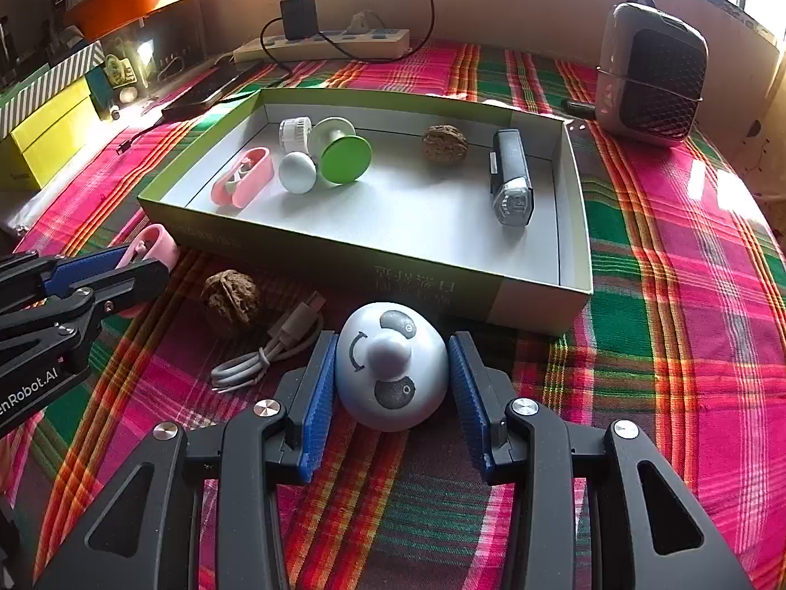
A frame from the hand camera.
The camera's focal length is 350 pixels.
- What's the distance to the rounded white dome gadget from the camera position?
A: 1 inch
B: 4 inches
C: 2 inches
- B: 4 inches
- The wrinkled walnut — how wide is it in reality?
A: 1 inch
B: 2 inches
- A: 1 inch
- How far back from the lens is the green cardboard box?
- 6 inches.
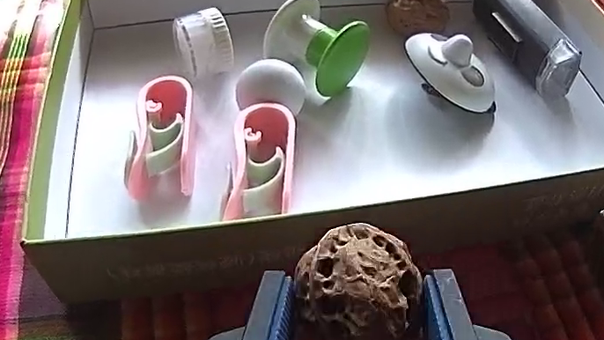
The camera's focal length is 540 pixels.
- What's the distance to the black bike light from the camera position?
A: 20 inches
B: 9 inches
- B: 9 inches
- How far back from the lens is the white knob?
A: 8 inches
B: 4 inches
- A: 8 inches
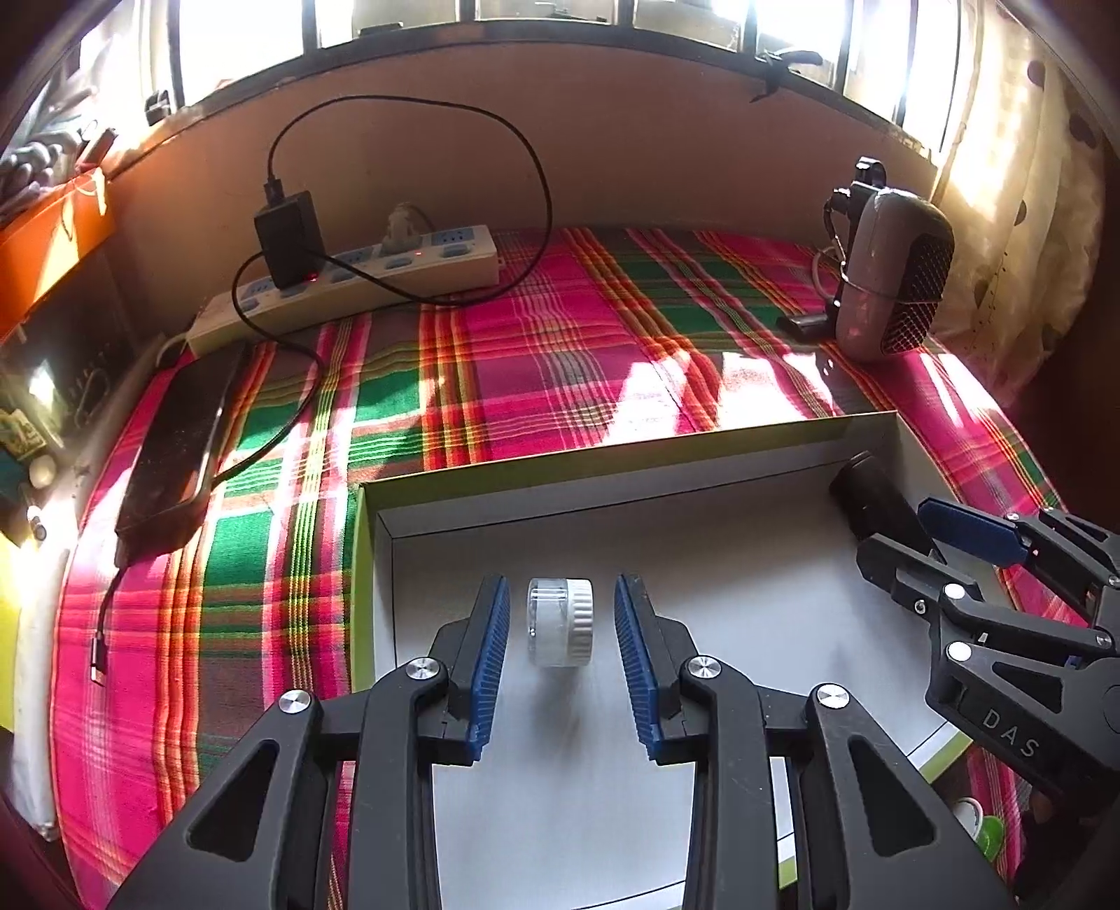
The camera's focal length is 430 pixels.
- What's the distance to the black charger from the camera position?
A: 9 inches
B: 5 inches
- A: 9 inches
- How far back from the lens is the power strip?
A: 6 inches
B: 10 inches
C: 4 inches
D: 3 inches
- B: 10 inches
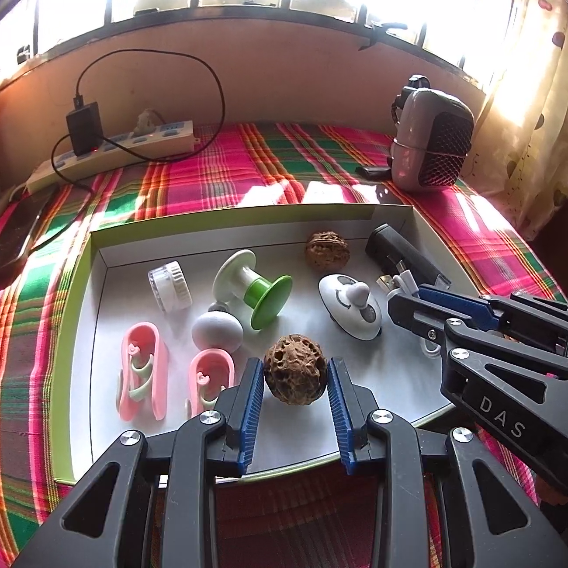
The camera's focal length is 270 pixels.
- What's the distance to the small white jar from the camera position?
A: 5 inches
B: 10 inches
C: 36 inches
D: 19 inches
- A: 5 inches
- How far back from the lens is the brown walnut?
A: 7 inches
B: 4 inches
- B: 4 inches
